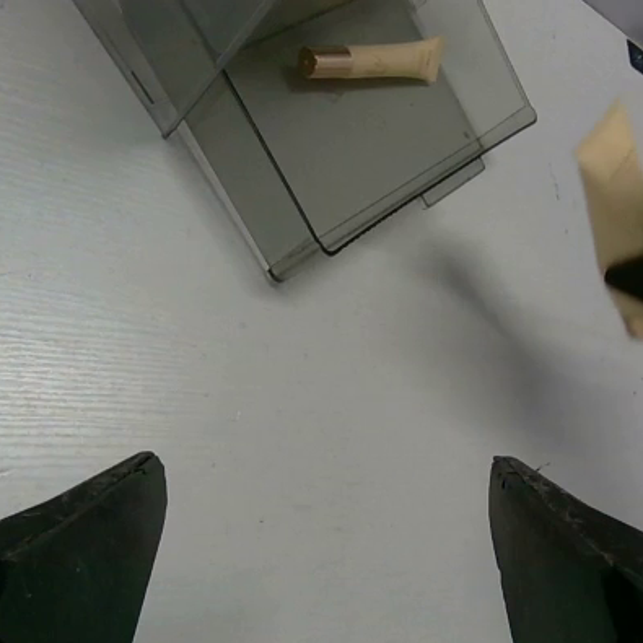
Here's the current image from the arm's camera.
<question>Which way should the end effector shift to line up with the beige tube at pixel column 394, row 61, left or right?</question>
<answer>right</answer>
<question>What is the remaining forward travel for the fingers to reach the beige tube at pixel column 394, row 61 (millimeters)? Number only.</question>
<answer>346</answer>
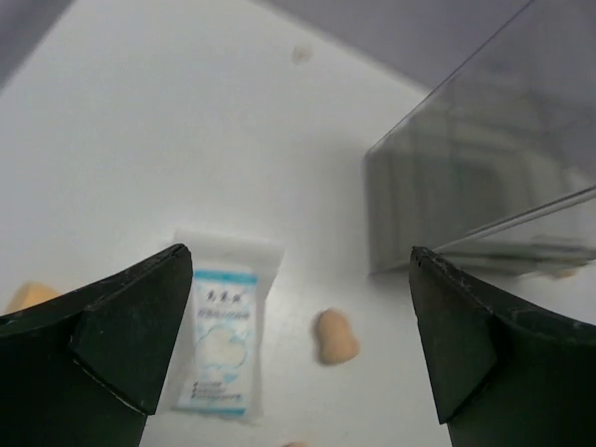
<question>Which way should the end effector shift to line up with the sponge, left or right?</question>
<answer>left</answer>
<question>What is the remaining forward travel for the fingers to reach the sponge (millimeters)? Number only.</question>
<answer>65</answer>
